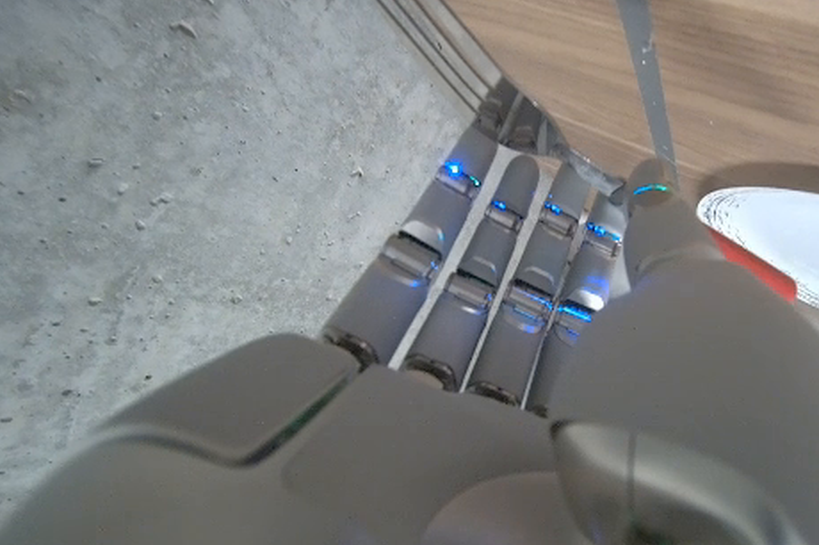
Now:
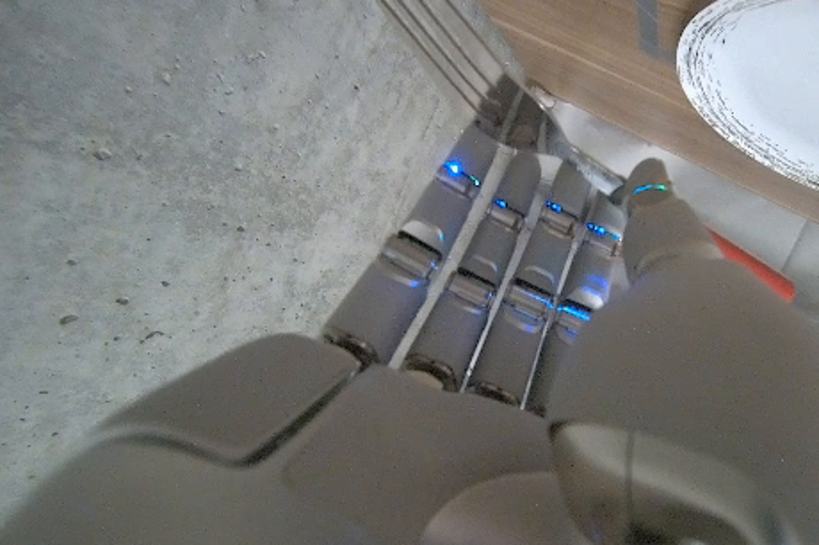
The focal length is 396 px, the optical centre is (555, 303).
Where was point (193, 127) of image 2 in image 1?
[303, 271]
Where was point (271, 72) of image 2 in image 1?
[365, 223]
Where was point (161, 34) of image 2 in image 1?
[293, 210]
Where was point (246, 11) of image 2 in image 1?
[353, 185]
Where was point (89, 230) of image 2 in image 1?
[217, 355]
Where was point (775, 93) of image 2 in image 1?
[789, 243]
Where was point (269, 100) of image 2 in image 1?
[360, 244]
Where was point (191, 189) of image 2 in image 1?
[293, 317]
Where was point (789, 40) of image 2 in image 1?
[794, 213]
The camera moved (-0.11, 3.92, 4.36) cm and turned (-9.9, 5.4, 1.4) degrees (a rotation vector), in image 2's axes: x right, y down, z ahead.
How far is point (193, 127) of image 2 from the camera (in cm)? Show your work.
In image 1: (303, 271)
Lens distortion: small, but non-square pixels can throw off triangulation
Estimated depth: about 30.2 cm
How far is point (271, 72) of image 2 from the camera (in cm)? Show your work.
In image 1: (365, 223)
Lens distortion: small, but non-square pixels can throw off triangulation
Estimated depth: about 33.1 cm
